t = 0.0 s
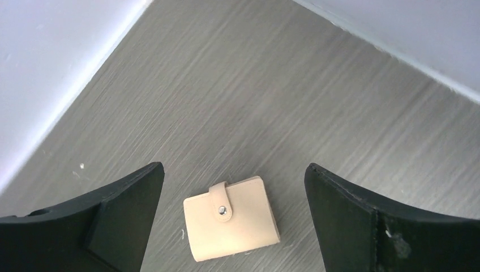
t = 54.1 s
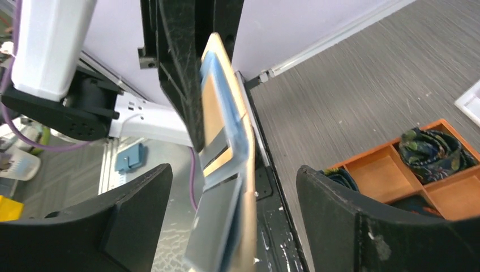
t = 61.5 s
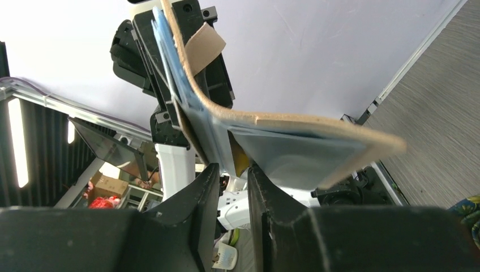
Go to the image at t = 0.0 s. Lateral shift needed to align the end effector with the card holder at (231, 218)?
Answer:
Left by 0.003 m
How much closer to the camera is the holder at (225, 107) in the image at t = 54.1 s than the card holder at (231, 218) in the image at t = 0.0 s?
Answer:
0.136 m
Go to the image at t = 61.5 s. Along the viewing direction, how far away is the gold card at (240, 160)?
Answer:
0.143 m
